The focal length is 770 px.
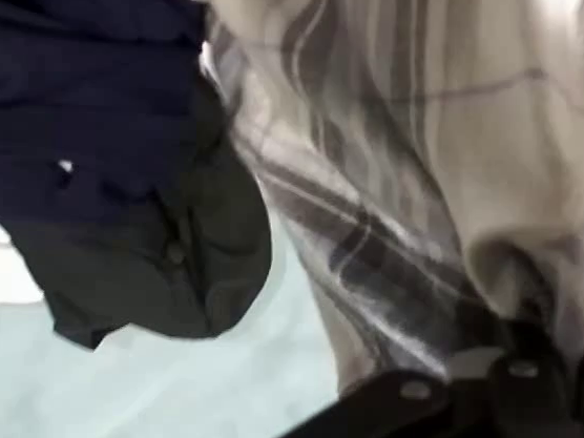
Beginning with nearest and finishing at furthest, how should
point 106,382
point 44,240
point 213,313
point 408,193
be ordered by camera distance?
point 408,193 → point 44,240 → point 213,313 → point 106,382

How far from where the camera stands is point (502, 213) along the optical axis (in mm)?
131

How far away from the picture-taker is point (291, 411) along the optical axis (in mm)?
614

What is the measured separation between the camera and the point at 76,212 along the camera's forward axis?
402mm

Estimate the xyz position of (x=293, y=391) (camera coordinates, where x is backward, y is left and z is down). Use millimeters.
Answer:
(-604, -2, 135)

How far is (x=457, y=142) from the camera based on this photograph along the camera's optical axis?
0.135 metres

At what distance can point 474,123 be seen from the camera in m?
0.133

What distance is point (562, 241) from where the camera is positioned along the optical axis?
0.128m

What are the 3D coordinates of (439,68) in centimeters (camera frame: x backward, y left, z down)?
(-13.4, -2.6, -2.6)

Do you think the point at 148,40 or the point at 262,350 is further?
the point at 262,350

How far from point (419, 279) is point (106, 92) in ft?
0.802

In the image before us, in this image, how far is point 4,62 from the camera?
337mm

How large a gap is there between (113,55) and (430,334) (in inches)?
9.53

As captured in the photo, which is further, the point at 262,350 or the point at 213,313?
the point at 262,350

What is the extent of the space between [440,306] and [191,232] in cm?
33.1

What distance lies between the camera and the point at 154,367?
0.571 metres

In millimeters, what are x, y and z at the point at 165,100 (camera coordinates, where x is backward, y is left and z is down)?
(-377, 58, -55)

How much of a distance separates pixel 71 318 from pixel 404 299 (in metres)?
0.325

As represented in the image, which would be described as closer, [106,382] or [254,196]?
[254,196]

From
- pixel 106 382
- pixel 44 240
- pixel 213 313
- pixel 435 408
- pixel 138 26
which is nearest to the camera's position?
pixel 435 408

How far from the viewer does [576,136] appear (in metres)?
0.128

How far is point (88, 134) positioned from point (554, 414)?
0.303 metres
